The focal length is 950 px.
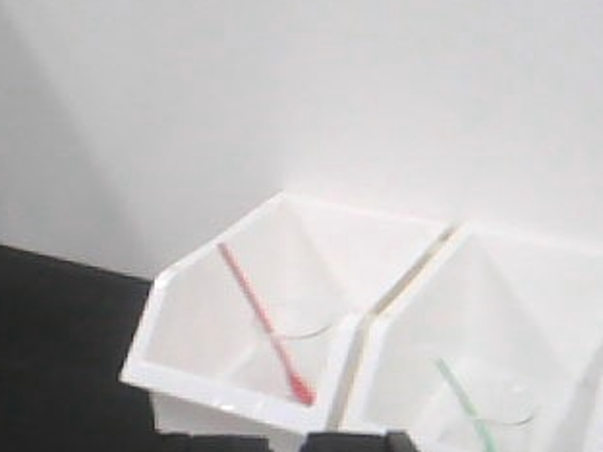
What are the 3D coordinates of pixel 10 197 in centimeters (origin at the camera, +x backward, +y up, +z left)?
(-93.1, 2.7, 28.5)

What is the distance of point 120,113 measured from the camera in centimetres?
83.9

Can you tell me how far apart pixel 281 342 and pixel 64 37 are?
35.1 centimetres

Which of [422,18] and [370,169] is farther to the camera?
[370,169]

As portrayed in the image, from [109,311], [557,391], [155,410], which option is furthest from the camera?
[109,311]

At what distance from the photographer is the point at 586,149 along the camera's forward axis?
0.671 meters

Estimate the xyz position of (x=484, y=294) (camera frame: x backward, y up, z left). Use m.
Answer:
(-0.723, -0.052, -0.138)

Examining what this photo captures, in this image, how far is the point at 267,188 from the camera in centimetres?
79.9

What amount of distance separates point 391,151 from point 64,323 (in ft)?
1.037

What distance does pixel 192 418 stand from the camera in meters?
0.643

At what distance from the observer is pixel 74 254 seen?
0.921m

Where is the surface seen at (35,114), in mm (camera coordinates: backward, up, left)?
(-883, 103, 246)

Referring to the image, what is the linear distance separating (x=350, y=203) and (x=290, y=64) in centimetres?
12.1

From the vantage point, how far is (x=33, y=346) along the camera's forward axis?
2.547 ft

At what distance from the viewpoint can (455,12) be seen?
2.229 feet

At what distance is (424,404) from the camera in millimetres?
652

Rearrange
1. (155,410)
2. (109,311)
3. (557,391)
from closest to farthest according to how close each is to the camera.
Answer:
(155,410) → (557,391) → (109,311)

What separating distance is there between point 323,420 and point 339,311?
0.203 metres

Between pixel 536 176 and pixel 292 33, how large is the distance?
0.215 metres

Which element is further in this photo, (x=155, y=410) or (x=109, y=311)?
(x=109, y=311)

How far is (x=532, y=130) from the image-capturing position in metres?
0.683

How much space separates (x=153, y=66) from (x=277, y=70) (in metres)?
0.118
